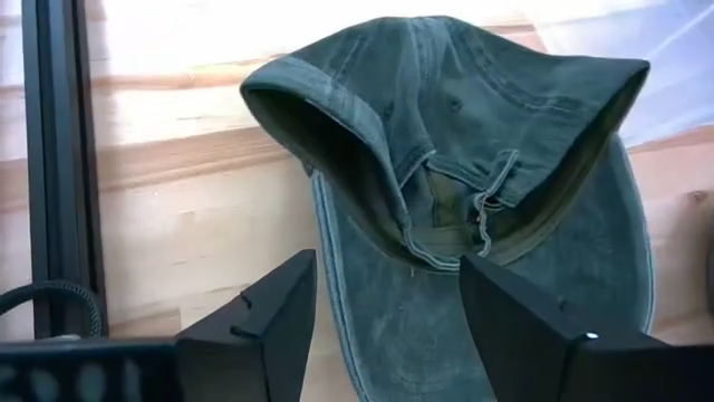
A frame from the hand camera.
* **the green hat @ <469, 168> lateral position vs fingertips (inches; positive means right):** 2.2
